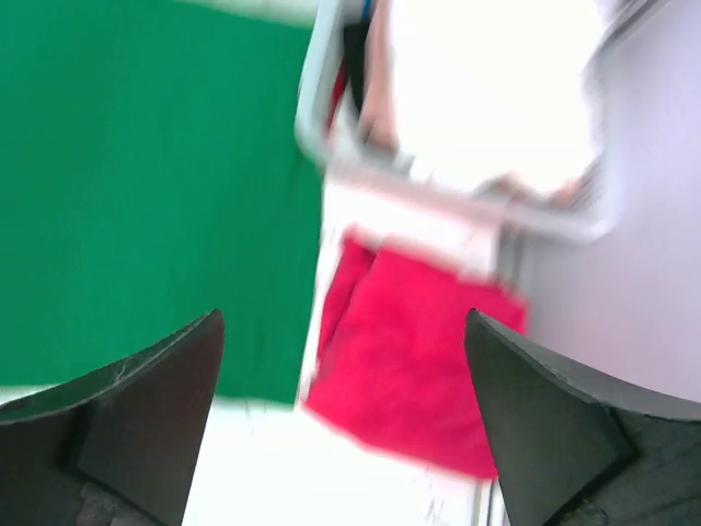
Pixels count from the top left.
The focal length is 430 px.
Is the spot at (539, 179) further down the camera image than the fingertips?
no
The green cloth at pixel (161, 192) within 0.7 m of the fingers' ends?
yes
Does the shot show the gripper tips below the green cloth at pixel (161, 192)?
yes
